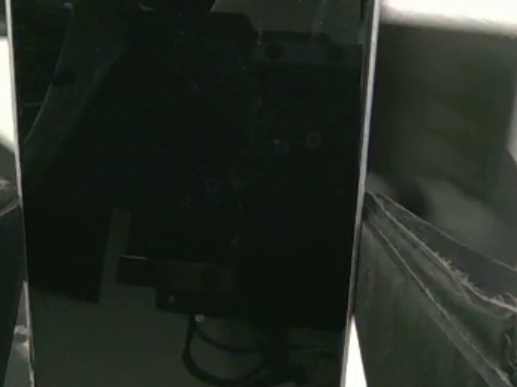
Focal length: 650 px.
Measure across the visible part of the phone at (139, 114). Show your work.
Physical size ≈ 6.8 cm
Edge pixels: (15, 114), (368, 114)
Size in pixels = 368 - 15 = 353 px
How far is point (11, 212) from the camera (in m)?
0.126
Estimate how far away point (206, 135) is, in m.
0.126
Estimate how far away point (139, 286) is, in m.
0.135
